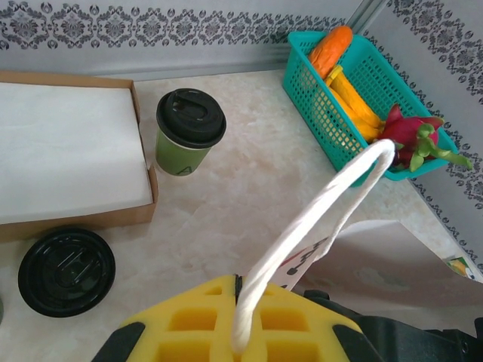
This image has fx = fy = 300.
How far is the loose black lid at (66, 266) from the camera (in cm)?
30.0
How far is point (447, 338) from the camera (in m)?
0.136
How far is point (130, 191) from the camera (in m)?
0.367
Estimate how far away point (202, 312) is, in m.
0.072
